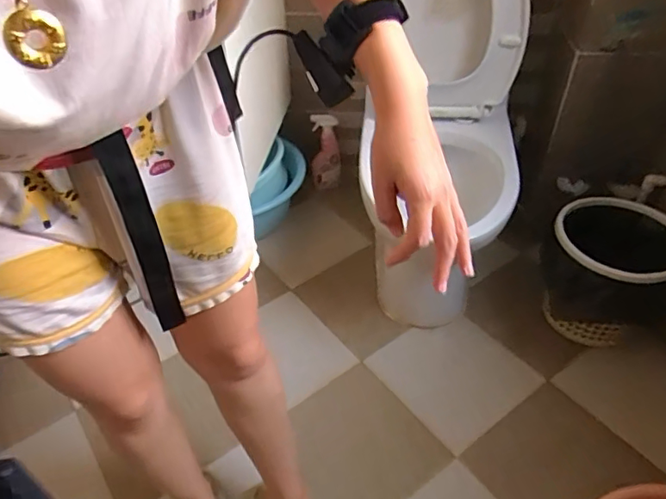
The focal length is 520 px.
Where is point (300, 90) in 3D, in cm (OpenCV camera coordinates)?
(-10.2, -49.3, 160.5)

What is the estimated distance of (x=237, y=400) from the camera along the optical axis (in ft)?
2.57

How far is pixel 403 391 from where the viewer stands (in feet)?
4.33

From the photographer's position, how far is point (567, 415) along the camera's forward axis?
110.5 cm

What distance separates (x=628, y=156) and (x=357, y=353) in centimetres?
82.4

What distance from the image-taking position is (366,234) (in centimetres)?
154.1

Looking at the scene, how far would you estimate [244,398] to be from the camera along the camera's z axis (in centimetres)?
78.6

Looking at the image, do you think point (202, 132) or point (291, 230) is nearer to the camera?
point (202, 132)

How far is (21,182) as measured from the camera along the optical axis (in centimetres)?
45.7

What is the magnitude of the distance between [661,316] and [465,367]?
42.6cm

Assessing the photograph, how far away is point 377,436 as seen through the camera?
1.10 metres

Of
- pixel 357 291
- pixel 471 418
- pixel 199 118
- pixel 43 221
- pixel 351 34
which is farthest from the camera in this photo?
pixel 357 291

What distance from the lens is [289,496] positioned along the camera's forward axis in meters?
0.90

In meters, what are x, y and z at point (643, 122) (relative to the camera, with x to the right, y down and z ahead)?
(0.734, -0.301, 1.259)

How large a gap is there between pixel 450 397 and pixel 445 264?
892 millimetres

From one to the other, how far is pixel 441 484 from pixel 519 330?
421 mm

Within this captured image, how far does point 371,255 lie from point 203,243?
3.062 feet

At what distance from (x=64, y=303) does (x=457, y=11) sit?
103.1 centimetres

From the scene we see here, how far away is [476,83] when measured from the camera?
122.9 centimetres

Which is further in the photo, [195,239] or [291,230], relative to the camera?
[291,230]

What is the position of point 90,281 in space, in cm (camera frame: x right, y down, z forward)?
(-26.3, 3.5, 55.4)

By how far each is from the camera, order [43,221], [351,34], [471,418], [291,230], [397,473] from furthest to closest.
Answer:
[291,230], [471,418], [397,473], [43,221], [351,34]

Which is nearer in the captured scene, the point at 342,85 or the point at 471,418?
the point at 342,85
